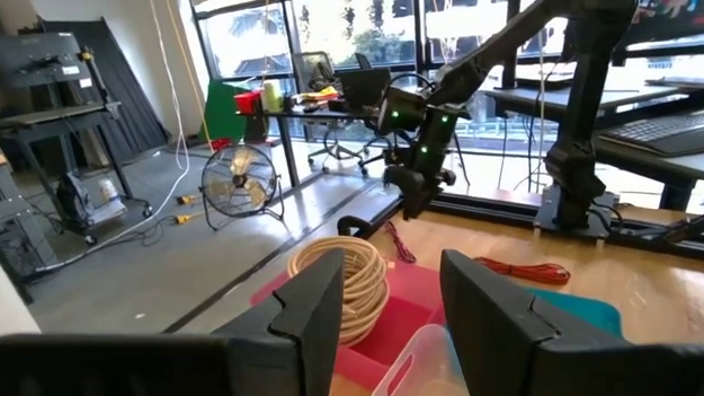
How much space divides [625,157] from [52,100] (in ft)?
11.052

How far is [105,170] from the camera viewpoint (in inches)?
145.15

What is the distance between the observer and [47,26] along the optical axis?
12.452 feet

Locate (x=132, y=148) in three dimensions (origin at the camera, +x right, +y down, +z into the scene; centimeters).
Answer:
(-273.0, -61.7, 455.1)

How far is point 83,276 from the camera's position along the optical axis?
7.961 ft

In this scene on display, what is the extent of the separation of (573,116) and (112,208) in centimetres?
344.5

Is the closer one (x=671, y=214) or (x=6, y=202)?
(x=671, y=214)

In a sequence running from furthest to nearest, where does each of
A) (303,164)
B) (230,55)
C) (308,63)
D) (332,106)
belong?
(230,55) > (303,164) > (308,63) > (332,106)

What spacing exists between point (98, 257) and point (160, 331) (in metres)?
1.187

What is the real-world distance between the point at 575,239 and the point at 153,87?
530.3cm

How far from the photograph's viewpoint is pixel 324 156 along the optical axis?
4060 millimetres

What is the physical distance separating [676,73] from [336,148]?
2.982 metres

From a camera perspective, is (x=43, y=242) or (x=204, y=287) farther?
(x=43, y=242)

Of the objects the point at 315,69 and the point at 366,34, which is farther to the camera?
the point at 366,34

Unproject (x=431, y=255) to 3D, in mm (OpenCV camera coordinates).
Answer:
(153, 110, 695)

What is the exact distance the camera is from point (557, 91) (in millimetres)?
1164

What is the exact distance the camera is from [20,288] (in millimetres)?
2202

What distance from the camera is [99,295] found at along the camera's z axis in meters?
2.216

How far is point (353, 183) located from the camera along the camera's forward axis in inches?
132.58

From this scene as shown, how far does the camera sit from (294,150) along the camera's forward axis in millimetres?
4264

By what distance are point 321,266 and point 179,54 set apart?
17.636 feet

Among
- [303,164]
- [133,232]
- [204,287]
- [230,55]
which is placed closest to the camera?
[204,287]

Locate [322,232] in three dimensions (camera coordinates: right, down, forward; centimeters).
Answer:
(-20.5, 24.6, 258.1)
